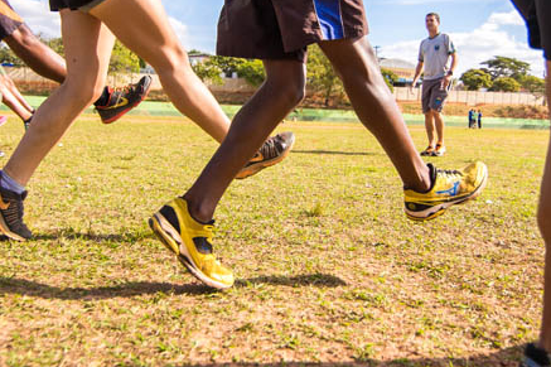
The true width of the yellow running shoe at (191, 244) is 0.12 m.
